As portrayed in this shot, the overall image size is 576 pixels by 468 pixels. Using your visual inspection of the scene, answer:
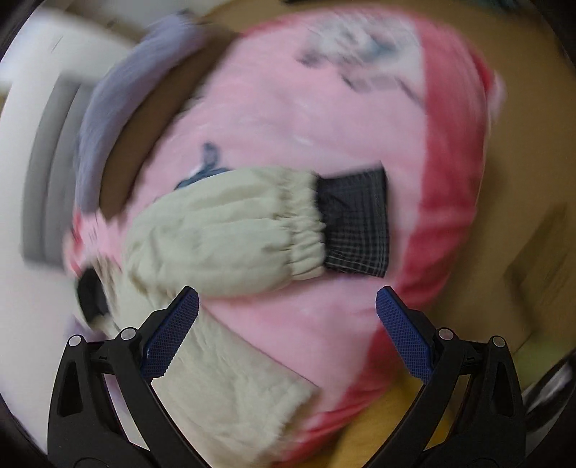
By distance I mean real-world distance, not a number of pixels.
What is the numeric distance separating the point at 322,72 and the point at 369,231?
0.177 metres

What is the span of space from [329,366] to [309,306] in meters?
0.063

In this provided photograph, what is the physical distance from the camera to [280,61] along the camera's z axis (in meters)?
0.228

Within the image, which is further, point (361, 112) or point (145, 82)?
point (145, 82)

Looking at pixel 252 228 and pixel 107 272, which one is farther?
pixel 107 272

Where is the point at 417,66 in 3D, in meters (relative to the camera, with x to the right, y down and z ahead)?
(0.132, -0.164, 0.150)

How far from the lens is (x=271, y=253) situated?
0.174 meters

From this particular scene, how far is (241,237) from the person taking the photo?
0.185 m

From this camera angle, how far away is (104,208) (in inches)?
16.37

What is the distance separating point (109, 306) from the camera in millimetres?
456

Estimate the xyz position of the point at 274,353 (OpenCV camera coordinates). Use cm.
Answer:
(-1.3, 12.9, 20.3)

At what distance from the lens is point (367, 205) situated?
166 mm

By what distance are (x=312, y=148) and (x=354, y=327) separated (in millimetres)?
165

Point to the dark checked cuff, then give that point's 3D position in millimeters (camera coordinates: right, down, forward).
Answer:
(355, 223), at (54, -3, 170)

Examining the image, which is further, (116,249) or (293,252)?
(116,249)

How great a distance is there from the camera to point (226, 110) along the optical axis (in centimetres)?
26.9

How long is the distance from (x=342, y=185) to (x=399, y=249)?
7.0 centimetres

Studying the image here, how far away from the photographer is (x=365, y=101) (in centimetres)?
17.3
